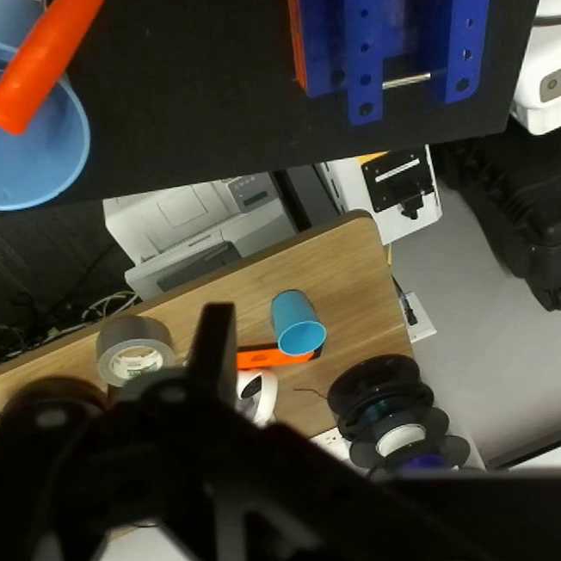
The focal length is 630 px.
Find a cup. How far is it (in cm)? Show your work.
Pixel: (300, 332)
Endpoints: (292, 290), (304, 354)
Apparent size = √((304 - 292)² + (354 - 290)²) = 65 px
Real size ≈ 10.8 cm
Distance = focal length · real size / apparent size = 630 · 10.8 / 65 = 104.7 cm
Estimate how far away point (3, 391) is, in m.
1.082
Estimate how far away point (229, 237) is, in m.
1.601
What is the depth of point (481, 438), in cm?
158.0
